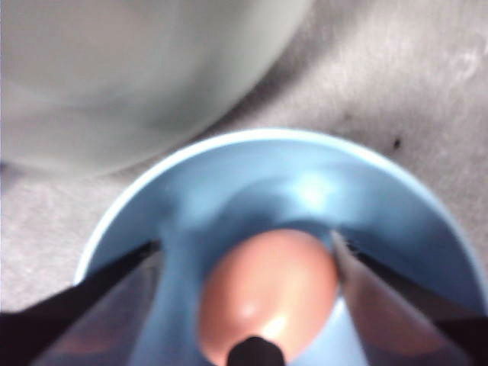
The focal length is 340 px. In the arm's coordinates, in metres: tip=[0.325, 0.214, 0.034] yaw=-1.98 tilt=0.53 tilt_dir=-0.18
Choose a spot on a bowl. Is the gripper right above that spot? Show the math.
Bowl: pixel (252, 152)
Where the gripper would land: (249, 248)
Gap right in the picture ≈ 0.004 m
Gap up in the picture ≈ 0.031 m
Picture right, in the arm's axes = (cos(yaw), sin(yaw)) = (cos(-1.98), sin(-1.98)) = (-0.398, -0.917)
Picture up, in the arm's axes = (-sin(yaw), cos(yaw)) = (0.917, -0.398)
Move = gap right * picture right + gap up * picture up = 0.004 * (-0.398, -0.917) + 0.031 * (0.917, -0.398) = (0.027, -0.016) m
Target = tip + move = (0.325, 0.214) + (0.027, -0.016) = (0.352, 0.198) m
Length of the move = sqrt(0.027^2 + (-0.016)^2) = 0.031 m
Lined up (within 0.02 m)? 0.031 >= 0.02, so no
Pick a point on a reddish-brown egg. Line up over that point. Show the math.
Reddish-brown egg: pixel (267, 293)
Where the gripper would land: (249, 248)
Gap right in the picture ≈ 0.008 m
Gap up in the picture ≈ -0.014 m
Picture right, in the arm's axes = (cos(yaw), sin(yaw)) = (cos(-1.98), sin(-1.98)) = (-0.398, -0.917)
Picture up, in the arm's axes = (-sin(yaw), cos(yaw)) = (0.917, -0.398)
Move = gap right * picture right + gap up * picture up = 0.008 * (-0.398, -0.917) + (-0.014) * (0.917, -0.398) = (-0.016, -0.002) m
Target = tip + move = (0.325, 0.214) + (-0.016, -0.002) = (0.309, 0.212) m
Length of the move = sqrt((-0.016)^2 + (-0.002)^2) = 0.016 m
Already lined up (within 0.02 m)? 0.016 < 0.02, so yes
